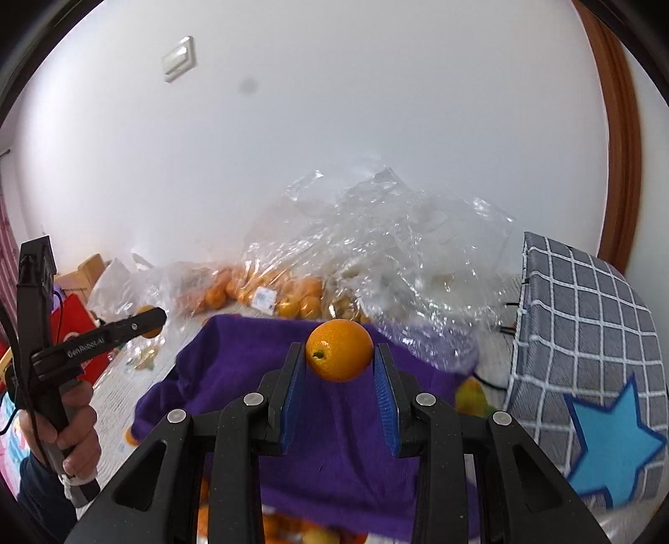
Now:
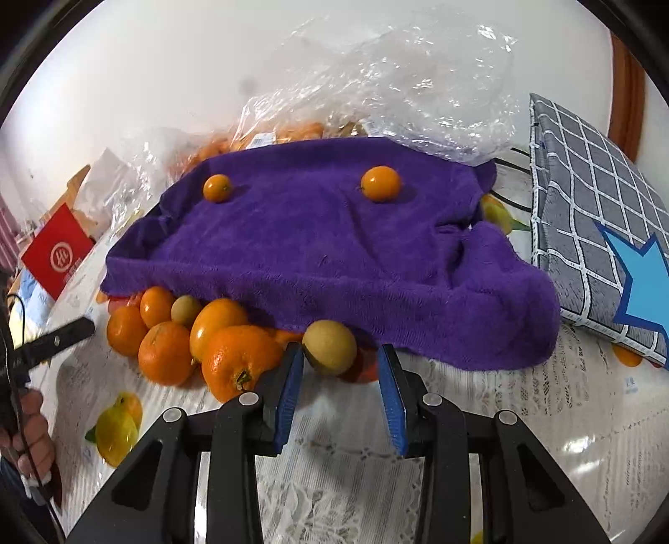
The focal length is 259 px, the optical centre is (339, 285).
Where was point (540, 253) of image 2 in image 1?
hidden
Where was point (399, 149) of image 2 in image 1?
[390, 343]
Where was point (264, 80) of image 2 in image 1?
[264, 227]
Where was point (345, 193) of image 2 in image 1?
[340, 392]
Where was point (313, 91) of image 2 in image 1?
[311, 246]
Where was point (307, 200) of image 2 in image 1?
[308, 396]
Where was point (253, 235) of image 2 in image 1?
hidden
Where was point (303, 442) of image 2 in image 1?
out of view
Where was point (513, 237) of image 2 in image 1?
hidden
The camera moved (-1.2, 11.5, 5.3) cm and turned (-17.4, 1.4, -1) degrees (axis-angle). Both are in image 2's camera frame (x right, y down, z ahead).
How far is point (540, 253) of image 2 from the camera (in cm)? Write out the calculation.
Same point in image 1: hidden, so can't triangulate
Estimated depth ≈ 13.4 cm
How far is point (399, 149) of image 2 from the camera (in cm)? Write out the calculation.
Same point in image 1: (390, 343)
Lens distortion: too large to triangulate
Estimated depth ≈ 22.8 cm
